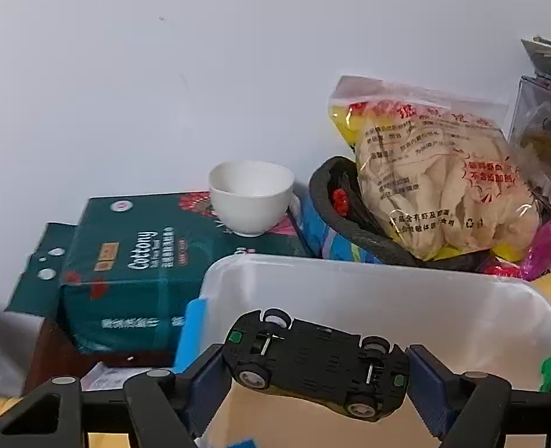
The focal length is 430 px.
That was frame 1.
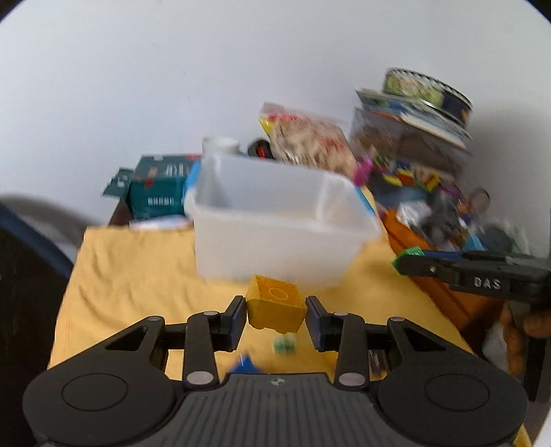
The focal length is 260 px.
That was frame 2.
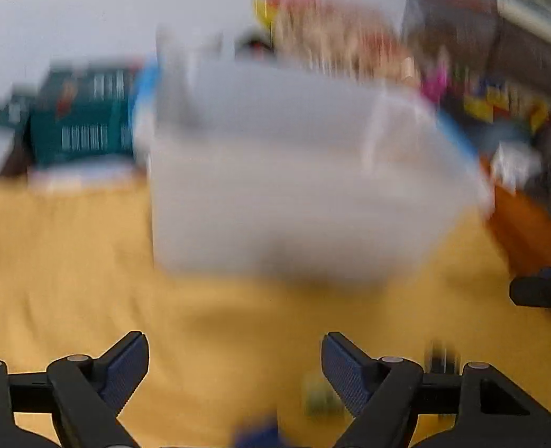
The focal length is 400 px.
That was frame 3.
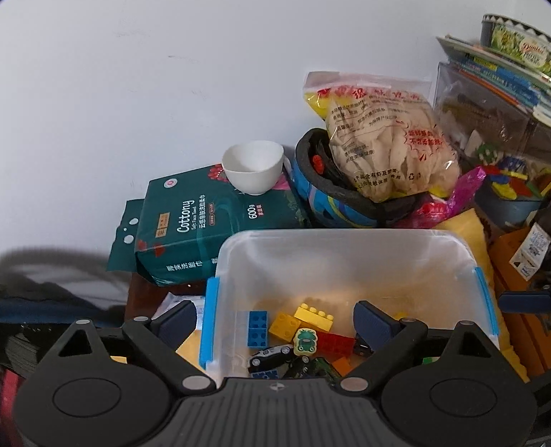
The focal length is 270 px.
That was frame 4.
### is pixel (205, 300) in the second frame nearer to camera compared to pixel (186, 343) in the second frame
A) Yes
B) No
B) No

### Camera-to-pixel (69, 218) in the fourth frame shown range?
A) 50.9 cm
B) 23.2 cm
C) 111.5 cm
A) 50.9 cm

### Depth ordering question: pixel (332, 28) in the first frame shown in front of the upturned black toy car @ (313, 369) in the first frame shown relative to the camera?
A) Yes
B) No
B) No

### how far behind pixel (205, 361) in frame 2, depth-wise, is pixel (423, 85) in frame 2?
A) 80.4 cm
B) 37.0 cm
B) 37.0 cm

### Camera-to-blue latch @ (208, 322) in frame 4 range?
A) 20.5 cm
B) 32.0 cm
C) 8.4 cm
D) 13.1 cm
A) 20.5 cm

